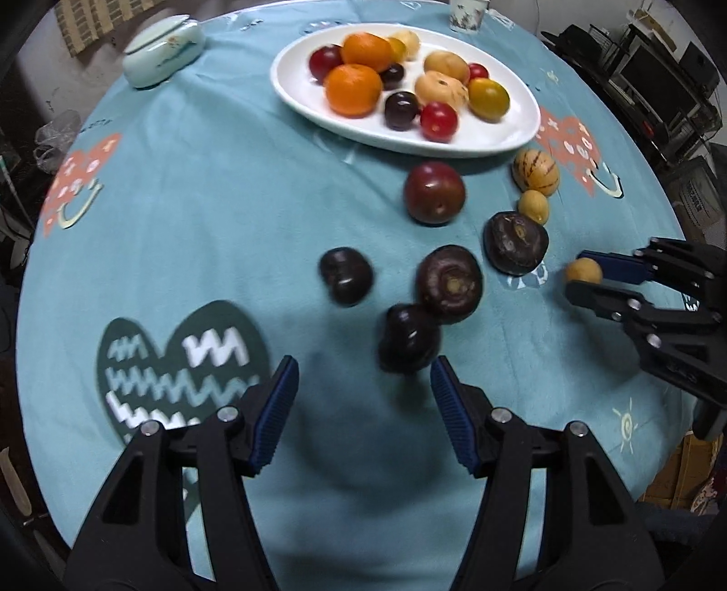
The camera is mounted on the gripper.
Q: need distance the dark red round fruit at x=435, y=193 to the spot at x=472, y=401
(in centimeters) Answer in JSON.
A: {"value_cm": 12}
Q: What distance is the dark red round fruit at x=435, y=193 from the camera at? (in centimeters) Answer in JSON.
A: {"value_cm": 15}
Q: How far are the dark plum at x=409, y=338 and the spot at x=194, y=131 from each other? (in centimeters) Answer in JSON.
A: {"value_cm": 25}
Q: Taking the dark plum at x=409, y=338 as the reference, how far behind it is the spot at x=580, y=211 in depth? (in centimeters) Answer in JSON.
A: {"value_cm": 7}
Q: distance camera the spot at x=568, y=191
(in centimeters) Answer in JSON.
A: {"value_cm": 20}
